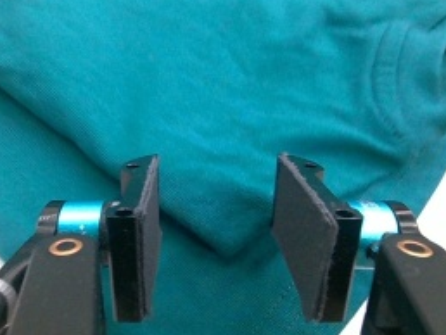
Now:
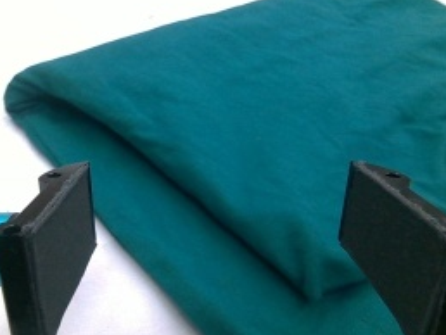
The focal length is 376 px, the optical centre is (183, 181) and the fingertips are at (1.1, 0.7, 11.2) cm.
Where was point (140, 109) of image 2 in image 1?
out of view
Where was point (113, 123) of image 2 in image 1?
out of view
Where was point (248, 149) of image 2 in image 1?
[137, 71]
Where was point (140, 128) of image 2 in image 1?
out of view
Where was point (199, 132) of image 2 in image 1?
[73, 50]
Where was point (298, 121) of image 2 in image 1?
[205, 31]
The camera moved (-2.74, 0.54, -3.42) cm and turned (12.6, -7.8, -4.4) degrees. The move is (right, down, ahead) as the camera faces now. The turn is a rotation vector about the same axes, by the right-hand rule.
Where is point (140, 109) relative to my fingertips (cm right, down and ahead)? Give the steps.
Match in image 1: out of view, so can't triangulate
Depth ~ 19.1 cm
Right of the camera = (x - centre x) * depth / focal length = (140 - 183) * 19.1 / 376 = -2.2 cm
Down from the camera = (y - centre y) * depth / focal length = (109 - 181) * 19.1 / 376 = -3.7 cm
From the fingertips = (right, down, depth) - fingertips = (-2.2, -3.7, 19.1) - (1.1, 0.7, 11.2) = (-3.3, -4.4, 7.9) cm
Would closing now pinch that exact spot? no
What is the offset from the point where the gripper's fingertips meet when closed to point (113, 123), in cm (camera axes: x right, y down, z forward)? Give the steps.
Match in image 1: out of view, so can't triangulate
Depth ~ 18.4 cm
Right of the camera = (x - centre x) * depth / focal length = (113 - 183) * 18.4 / 376 = -3.4 cm
Down from the camera = (y - centre y) * depth / focal length = (123 - 181) * 18.4 / 376 = -2.8 cm
From the fingertips = (right, down, depth) - fingertips = (-3.4, -2.8, 18.4) - (1.1, 0.7, 11.2) = (-4.5, -3.5, 7.2) cm
Would closing now pinch that exact spot? no
